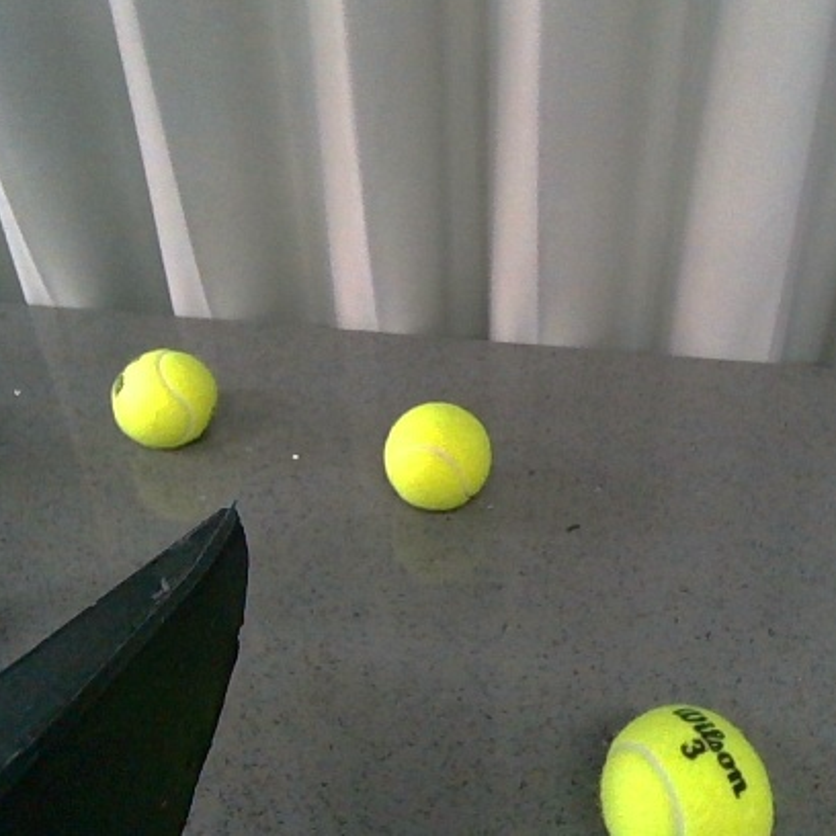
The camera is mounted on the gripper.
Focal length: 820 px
**Tell me the up/down offset of the ball located at (681, 775) relative to the end effector's line of sight in the wrist image. Answer in a sentence.**
Looking through the wrist camera, the vertical separation between the gripper's forward line and the ball located at (681, 775) is 22.1 centimetres down.

**Moving forward 17 centimetres along where it's aimed, does the hand stay short of the ball located at (681, 775)?**
No

**The ball located at (681, 775) is to the right of the end effector, true?**
Yes

